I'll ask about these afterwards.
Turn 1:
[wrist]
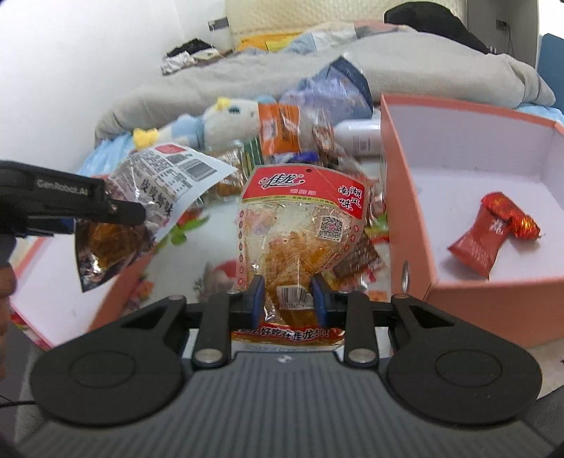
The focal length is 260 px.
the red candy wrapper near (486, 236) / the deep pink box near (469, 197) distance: 3.5 inches
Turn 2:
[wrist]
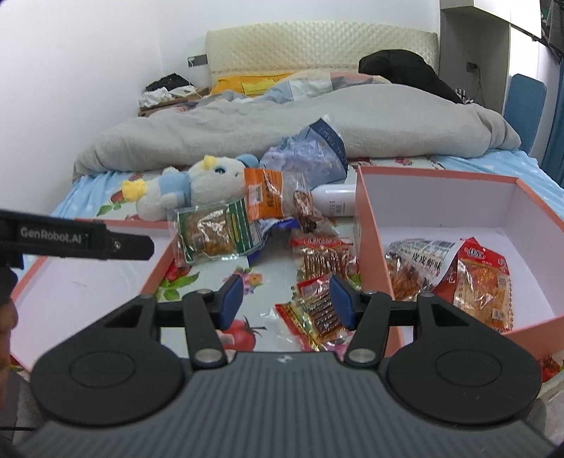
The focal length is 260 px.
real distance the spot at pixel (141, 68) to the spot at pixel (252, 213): 77.1 inches
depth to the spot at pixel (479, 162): 25.4 inches
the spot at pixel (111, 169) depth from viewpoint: 28.0 inches
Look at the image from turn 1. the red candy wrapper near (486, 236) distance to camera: 9.4 inches
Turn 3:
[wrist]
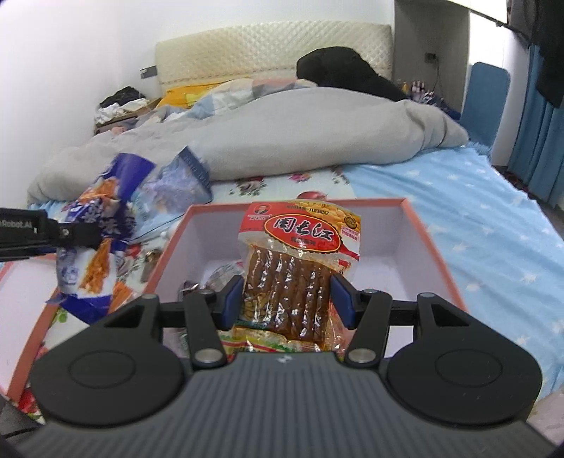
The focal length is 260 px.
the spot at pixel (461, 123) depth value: 57.4 inches
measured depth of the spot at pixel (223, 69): 65.6 inches
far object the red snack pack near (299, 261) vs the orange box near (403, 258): The orange box
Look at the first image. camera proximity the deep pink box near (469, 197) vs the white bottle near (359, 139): The deep pink box
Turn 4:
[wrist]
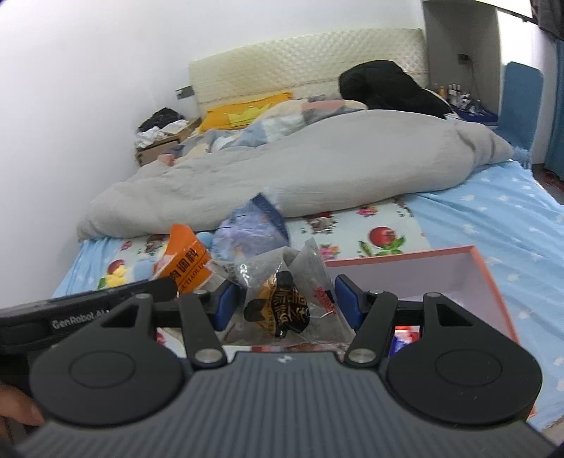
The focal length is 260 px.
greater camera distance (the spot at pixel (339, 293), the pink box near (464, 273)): The pink box near (464, 273)
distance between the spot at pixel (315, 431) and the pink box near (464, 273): 18.7 inches
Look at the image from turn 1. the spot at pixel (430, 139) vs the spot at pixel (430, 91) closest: The spot at pixel (430, 139)
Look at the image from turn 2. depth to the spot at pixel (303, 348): 10.7 inches
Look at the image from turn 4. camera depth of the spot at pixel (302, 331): 4.9 inches
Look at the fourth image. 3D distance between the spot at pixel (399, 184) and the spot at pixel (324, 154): 10.1 inches
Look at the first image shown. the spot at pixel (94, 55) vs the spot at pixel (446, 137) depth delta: 24.6 inches
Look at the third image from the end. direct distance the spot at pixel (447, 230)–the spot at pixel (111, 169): 37.0 inches
